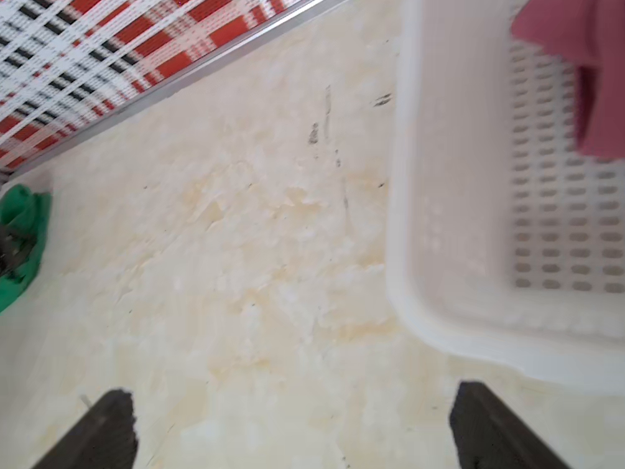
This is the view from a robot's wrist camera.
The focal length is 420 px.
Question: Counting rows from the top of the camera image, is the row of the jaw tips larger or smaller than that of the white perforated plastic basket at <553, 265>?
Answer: larger

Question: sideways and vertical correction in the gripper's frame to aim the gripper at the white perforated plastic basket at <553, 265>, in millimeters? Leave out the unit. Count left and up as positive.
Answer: -166, -75

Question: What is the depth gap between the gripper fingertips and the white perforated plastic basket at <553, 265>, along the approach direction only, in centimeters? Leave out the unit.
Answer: 15.0

